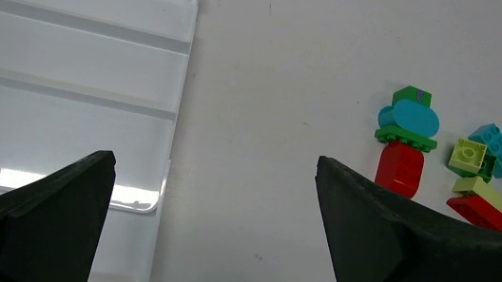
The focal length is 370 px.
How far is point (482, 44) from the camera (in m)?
0.528
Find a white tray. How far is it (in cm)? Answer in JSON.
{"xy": [58, 42], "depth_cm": 40.0}
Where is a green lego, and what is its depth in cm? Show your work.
Location: (390, 134)
Endpoints: (376, 131), (436, 144)
Apparent span = √((436 − 376)² + (144 − 131)²) = 61 px
Actual span ≈ 6.9 cm
Depth = focal length × actual span ÷ apparent span = 370 × 6.9 ÷ 61 = 41.9 cm
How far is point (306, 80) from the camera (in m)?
0.455
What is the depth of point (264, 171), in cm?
41.8
